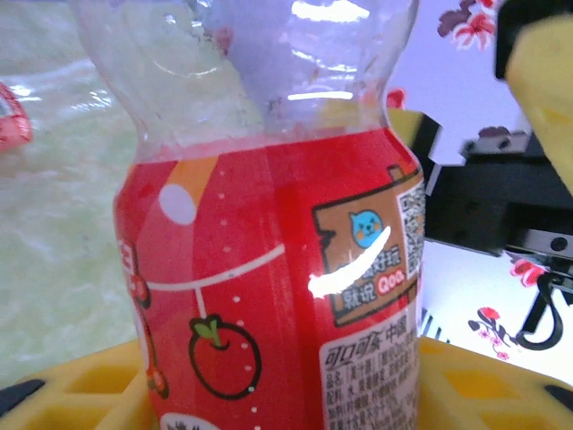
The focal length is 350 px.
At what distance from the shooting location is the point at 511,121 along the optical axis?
482 millimetres

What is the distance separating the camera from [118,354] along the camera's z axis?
7.5cm

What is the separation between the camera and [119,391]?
0.069 metres

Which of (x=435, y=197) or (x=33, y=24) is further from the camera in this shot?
(x=33, y=24)

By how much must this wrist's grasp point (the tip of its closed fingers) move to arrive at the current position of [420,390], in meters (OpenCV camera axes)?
(0.024, 0.003, -0.030)

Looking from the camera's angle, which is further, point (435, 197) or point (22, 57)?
point (22, 57)

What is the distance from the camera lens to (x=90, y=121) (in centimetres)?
41.3

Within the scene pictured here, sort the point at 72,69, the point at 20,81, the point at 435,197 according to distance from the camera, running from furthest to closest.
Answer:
the point at 72,69 → the point at 20,81 → the point at 435,197

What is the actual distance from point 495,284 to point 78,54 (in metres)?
0.713

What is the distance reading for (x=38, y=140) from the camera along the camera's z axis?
0.367m

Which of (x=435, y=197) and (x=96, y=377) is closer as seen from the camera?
(x=96, y=377)

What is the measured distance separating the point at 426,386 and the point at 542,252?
113 mm

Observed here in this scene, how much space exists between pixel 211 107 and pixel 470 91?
540 millimetres

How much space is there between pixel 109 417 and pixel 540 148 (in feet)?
0.568

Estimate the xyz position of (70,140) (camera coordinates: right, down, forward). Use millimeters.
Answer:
(-241, -83, 389)

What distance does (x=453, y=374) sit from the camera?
0.068 metres

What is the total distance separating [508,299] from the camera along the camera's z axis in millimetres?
591

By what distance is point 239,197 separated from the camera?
49mm

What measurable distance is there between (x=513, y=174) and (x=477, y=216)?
0.024 metres

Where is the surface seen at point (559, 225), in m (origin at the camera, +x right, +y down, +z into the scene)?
(0.112, 0.004, 0.143)

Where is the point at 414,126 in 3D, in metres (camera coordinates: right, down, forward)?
(0.067, -0.046, 0.185)

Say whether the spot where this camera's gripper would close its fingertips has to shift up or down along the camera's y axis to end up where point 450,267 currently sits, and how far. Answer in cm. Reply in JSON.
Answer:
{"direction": "down", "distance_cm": 6.4}

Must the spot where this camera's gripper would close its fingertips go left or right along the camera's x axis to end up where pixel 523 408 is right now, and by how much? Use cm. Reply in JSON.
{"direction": "right", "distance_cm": 3.8}

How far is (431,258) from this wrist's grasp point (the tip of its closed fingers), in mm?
603

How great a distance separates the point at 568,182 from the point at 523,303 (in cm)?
60.9

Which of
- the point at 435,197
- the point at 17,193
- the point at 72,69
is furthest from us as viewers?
the point at 72,69

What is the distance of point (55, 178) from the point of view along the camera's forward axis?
0.363 metres
